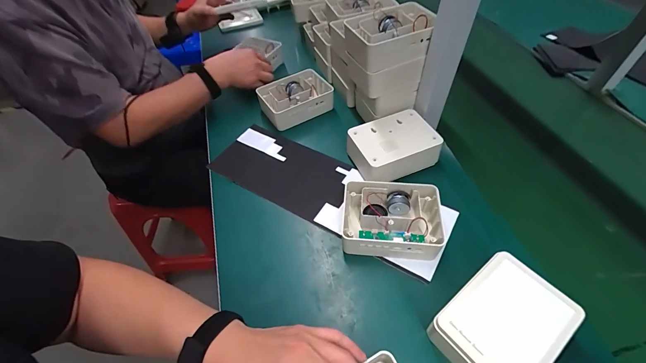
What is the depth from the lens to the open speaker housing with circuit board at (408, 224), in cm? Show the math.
Edge pixels: (342, 225), (442, 225)
Real size across the view ~ 15.3 cm
Size in pixels = 442 - 342 = 100 px
Focal length ~ 300 px
Distance = focal length * real size / size in pixels = 300 * 15.3 / 100 = 45.9 cm
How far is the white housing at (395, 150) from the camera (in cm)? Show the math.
Edge pixels: (352, 162), (438, 133)
Real size across the view ~ 16.3 cm
Size in pixels = sqrt((438 - 352)**2 + (162 - 133)**2) = 91 px
Distance = focal length * real size / size in pixels = 300 * 16.3 / 91 = 53.7 cm
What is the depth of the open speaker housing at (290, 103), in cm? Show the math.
Edge pixels: (263, 113), (331, 85)
Real size across the view ~ 16.2 cm
Size in pixels = sqrt((331 - 263)**2 + (113 - 85)**2) = 74 px
Distance = focal length * real size / size in pixels = 300 * 16.2 / 74 = 65.7 cm
